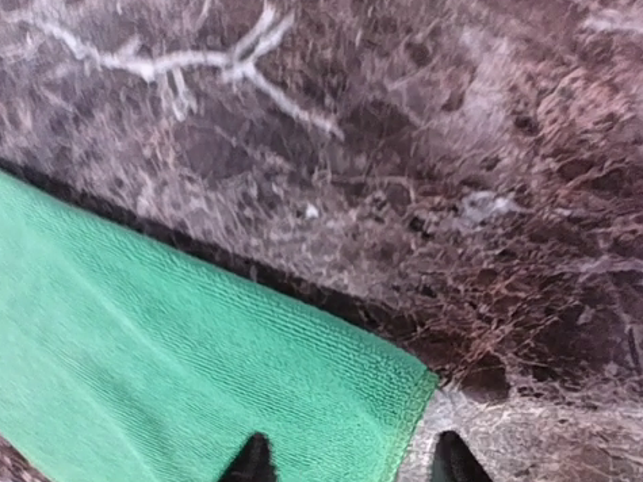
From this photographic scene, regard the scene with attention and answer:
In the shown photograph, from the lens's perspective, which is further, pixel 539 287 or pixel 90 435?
pixel 90 435

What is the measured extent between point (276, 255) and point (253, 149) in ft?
0.122

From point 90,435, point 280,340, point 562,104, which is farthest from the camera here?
point 90,435

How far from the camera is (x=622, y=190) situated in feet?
0.393

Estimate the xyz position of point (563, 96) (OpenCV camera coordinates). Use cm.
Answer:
(7.4, -4.4, 12.4)

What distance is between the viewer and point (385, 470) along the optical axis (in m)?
0.141

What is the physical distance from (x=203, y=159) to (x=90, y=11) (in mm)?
106

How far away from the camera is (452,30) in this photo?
13.4 centimetres

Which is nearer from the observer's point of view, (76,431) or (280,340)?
(280,340)

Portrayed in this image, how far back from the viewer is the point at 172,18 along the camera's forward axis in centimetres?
16.8

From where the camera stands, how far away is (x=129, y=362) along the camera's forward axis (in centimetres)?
17.3

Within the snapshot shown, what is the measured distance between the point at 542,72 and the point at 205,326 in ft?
0.462

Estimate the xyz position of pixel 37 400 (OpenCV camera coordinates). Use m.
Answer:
(-0.145, 0.082, 0.198)

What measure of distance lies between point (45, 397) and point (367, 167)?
0.624ft

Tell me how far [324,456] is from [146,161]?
0.128 m

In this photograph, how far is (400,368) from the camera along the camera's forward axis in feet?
0.457

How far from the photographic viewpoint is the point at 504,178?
13.2cm

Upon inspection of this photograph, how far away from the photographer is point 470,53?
133 millimetres

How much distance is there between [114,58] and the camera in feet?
0.585

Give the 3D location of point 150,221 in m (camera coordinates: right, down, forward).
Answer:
(-0.067, -0.007, 0.173)

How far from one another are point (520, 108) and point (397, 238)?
0.056m

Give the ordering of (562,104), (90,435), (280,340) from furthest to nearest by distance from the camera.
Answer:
(90,435) > (280,340) > (562,104)
